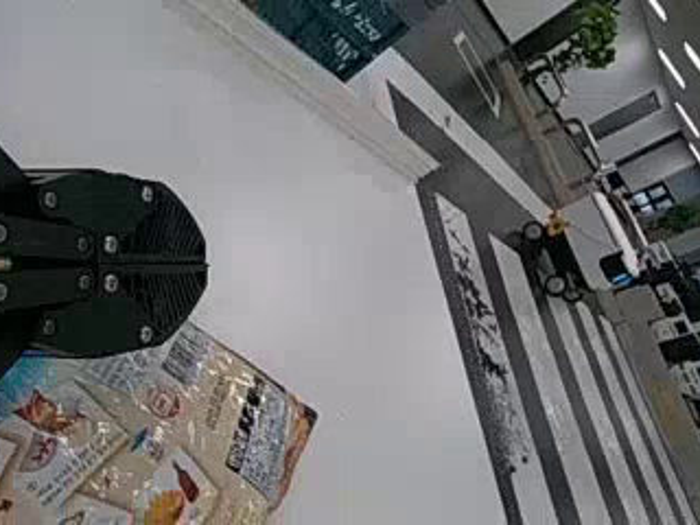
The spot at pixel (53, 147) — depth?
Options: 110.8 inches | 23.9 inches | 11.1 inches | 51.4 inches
11.1 inches
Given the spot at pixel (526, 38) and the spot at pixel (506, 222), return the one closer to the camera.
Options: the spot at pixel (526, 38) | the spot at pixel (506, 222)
the spot at pixel (506, 222)
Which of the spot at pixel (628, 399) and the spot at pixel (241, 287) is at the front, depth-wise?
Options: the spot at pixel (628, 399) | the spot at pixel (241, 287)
the spot at pixel (241, 287)
